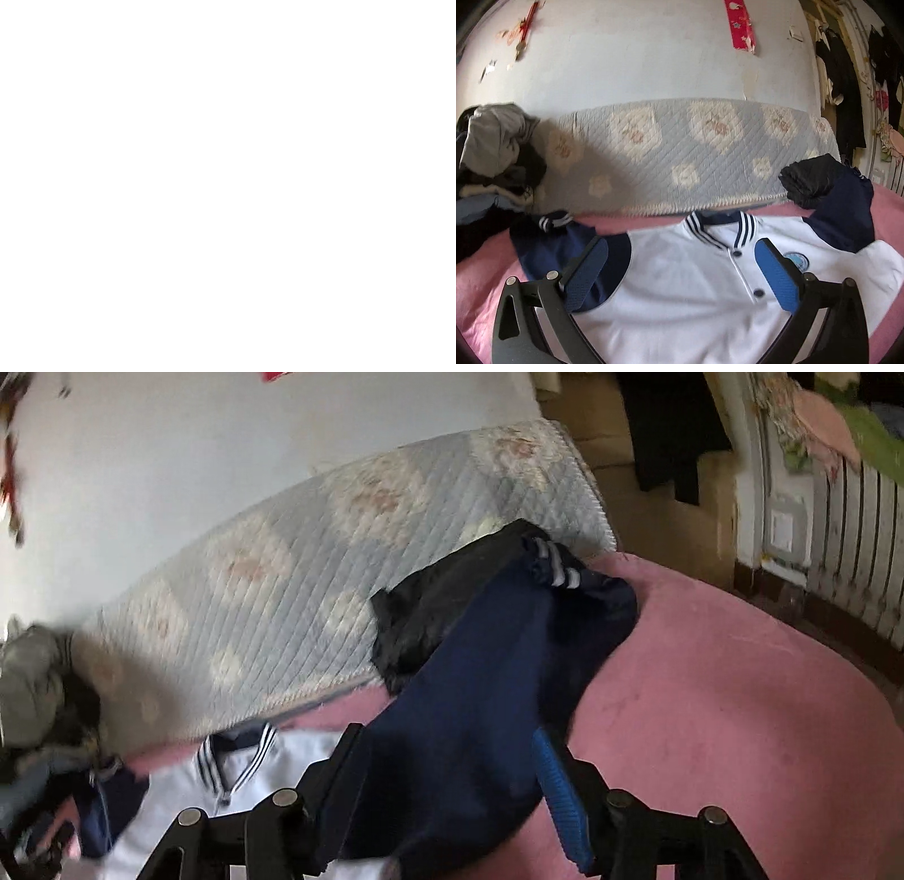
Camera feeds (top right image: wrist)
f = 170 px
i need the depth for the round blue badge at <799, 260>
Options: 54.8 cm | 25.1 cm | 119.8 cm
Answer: 25.1 cm
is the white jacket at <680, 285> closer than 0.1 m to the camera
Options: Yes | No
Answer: No
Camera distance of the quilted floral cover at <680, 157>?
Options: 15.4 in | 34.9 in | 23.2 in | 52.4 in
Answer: 23.2 in
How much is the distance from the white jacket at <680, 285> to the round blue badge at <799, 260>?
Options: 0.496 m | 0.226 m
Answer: 0.226 m
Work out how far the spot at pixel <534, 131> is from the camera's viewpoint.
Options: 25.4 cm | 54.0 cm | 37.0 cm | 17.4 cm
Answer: 54.0 cm
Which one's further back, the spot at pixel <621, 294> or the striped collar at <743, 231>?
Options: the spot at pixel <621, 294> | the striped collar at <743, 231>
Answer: the striped collar at <743, 231>
